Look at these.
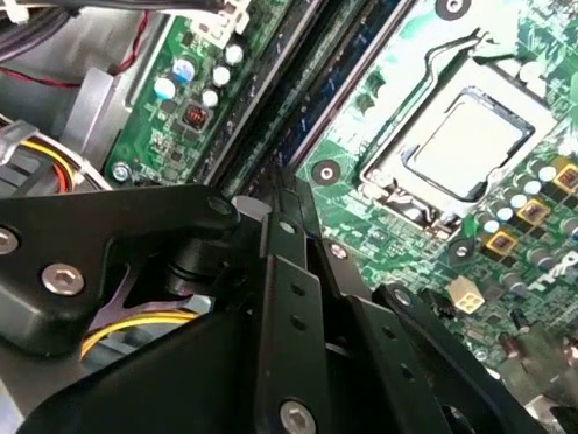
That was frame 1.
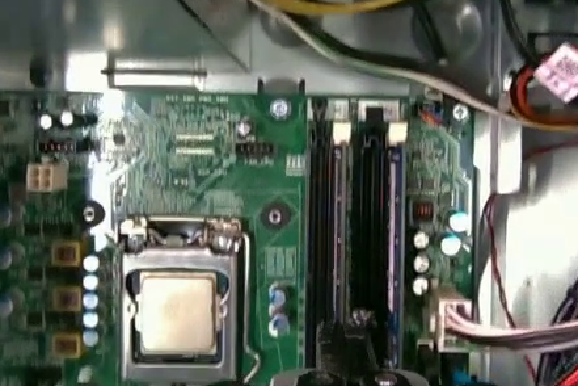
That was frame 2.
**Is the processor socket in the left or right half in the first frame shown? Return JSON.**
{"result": "right"}

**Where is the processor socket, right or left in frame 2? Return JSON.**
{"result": "left"}

